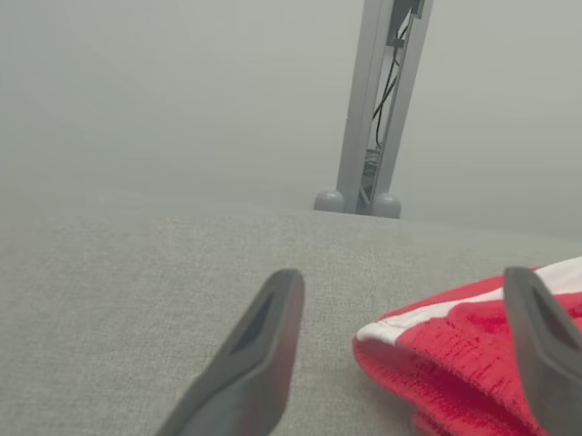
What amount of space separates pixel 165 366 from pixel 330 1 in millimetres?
466

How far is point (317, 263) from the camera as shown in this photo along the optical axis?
315mm

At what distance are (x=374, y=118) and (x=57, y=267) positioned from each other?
0.449 m

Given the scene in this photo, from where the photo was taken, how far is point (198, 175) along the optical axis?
693 mm

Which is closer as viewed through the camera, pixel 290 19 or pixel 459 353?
pixel 459 353

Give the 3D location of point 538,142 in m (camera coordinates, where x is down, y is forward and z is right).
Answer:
(-0.105, 0.637, 0.332)

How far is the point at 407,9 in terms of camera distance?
0.578 meters

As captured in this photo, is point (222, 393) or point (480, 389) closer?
point (222, 393)

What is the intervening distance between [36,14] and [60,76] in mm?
65

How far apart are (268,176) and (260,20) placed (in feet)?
0.625

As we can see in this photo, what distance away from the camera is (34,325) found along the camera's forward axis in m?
0.253

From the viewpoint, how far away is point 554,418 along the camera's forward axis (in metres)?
0.071

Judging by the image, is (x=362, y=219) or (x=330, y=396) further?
(x=362, y=219)

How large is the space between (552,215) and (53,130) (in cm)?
66.5

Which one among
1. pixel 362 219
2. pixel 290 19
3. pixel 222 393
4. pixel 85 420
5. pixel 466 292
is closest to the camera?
pixel 222 393

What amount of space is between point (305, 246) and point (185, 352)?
0.387 feet

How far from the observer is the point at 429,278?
12.08 inches

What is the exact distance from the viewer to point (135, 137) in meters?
0.673

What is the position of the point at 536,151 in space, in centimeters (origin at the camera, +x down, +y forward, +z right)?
(-9.4, 64.3, 33.3)

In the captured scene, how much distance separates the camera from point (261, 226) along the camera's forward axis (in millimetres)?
354

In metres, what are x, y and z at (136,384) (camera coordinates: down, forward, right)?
(0.069, 0.224, -0.062)

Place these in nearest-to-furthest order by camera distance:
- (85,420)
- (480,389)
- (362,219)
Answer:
(480,389) → (85,420) → (362,219)

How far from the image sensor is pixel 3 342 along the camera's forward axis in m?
0.244
